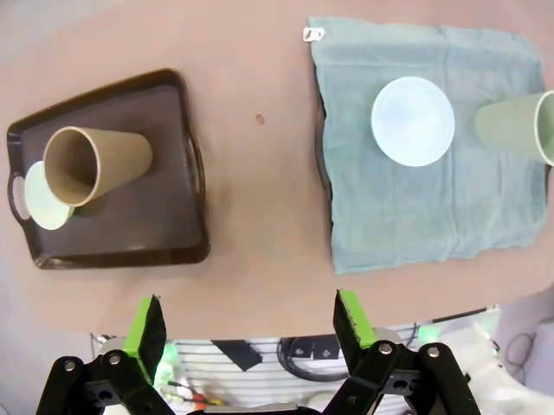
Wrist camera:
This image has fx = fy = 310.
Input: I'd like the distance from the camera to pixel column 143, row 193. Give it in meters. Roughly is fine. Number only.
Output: 0.46
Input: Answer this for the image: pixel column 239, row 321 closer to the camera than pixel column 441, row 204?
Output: no
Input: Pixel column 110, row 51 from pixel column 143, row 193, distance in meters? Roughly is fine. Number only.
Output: 0.24
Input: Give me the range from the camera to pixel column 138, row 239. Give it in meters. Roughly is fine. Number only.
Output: 0.48
